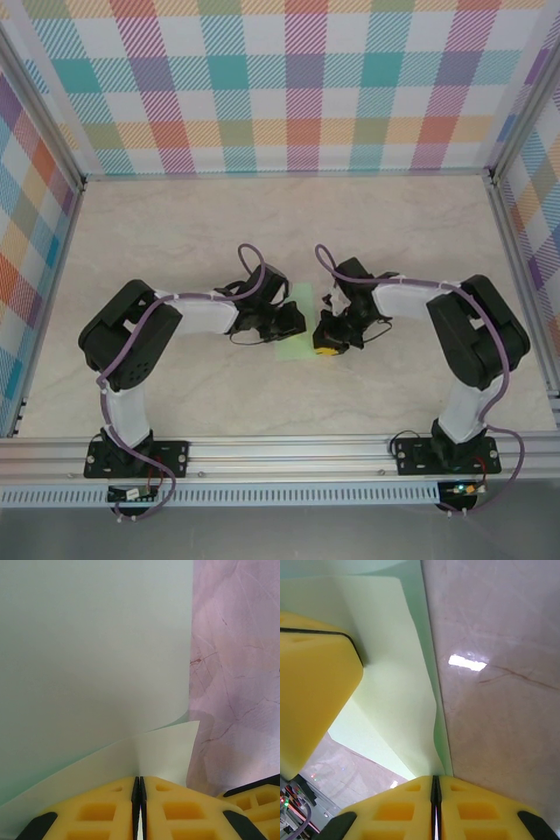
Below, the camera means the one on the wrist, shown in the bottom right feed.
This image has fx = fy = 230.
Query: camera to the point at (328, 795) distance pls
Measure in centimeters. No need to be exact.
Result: 29 cm.
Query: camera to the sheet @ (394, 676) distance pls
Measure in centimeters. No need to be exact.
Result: 8 cm.
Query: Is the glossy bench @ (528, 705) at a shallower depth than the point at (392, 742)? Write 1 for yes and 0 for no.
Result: 1
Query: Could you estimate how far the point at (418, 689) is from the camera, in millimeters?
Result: 72 mm.
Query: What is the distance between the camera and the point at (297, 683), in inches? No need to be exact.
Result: 2 in.
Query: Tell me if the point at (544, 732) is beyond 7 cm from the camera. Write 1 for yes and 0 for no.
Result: 0
